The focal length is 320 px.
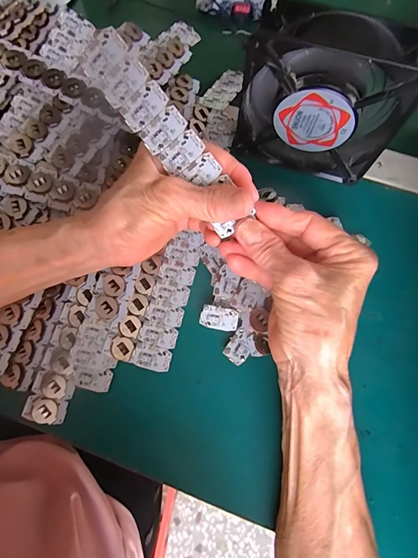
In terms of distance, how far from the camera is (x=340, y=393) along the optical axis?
0.625 feet

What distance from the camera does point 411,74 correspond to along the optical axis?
0.676ft

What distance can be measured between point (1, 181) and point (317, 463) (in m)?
0.298

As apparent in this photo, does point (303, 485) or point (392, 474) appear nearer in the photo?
point (303, 485)

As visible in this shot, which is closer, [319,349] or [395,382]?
[319,349]

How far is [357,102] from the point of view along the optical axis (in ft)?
0.764

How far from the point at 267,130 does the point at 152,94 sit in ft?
0.464

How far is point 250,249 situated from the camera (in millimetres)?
223

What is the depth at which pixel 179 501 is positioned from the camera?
0.913 meters

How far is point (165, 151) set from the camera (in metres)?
0.213

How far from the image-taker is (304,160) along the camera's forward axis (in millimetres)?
317

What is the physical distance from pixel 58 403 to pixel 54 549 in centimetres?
15.8

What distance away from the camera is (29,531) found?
29.5 centimetres

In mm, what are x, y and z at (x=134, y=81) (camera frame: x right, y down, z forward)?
(-46, -124, 198)

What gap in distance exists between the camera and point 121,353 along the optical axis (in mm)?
253

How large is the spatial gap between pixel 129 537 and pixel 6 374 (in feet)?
0.815

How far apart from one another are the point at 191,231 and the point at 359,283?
0.474 feet

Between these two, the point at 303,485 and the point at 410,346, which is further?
the point at 410,346

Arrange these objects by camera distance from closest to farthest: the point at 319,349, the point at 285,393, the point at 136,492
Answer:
1. the point at 319,349
2. the point at 285,393
3. the point at 136,492

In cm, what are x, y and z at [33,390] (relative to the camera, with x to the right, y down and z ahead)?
(-13.3, 8.4, 24.1)

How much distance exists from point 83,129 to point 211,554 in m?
1.027

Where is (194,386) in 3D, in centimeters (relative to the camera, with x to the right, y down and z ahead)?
(-1.2, 8.5, 26.0)

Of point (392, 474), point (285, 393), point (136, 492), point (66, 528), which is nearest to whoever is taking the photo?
point (285, 393)
